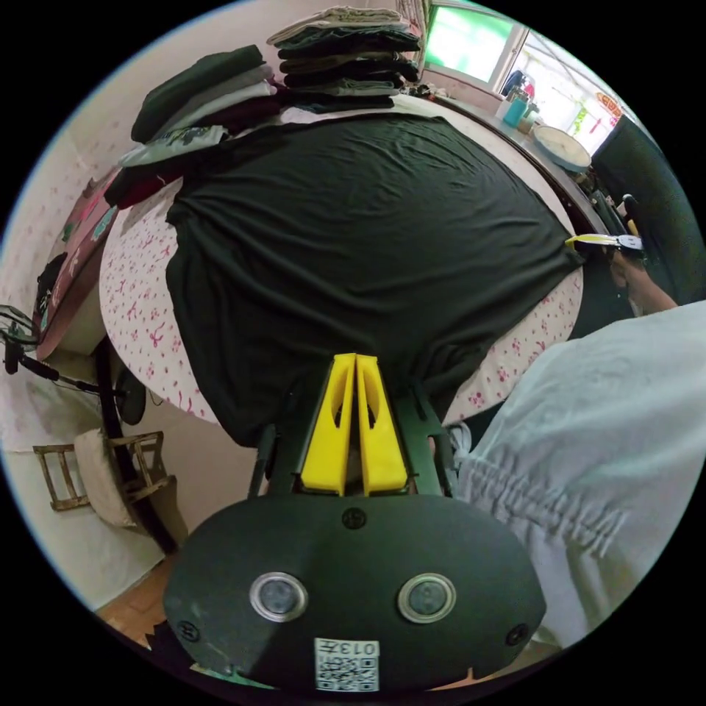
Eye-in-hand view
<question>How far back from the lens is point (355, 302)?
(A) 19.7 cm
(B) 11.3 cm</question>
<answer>(A)</answer>
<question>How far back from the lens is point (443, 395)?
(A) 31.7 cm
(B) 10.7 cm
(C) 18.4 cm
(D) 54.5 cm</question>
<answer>(C)</answer>
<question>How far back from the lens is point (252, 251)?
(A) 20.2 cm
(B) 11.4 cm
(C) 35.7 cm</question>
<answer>(A)</answer>
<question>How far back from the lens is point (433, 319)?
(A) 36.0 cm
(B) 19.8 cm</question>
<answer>(B)</answer>
